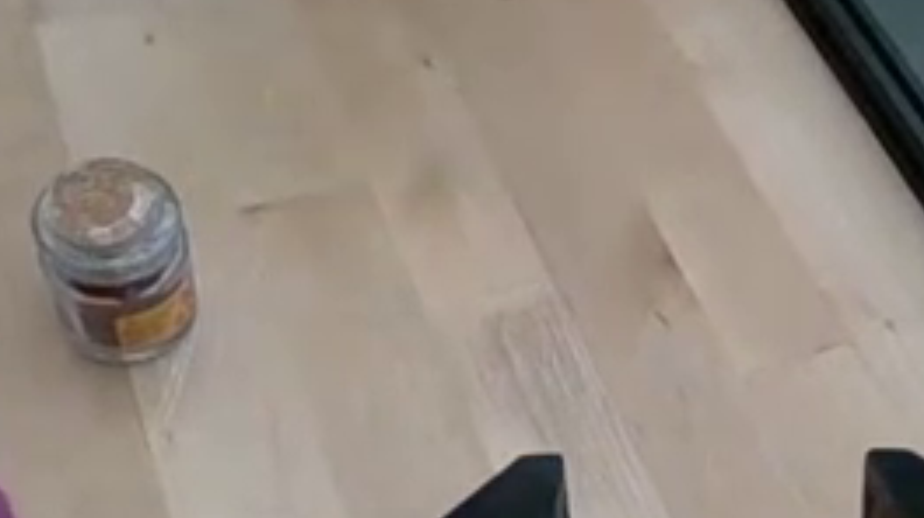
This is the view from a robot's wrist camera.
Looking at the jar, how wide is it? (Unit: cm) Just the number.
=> 3.8
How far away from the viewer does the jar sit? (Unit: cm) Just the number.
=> 30.7
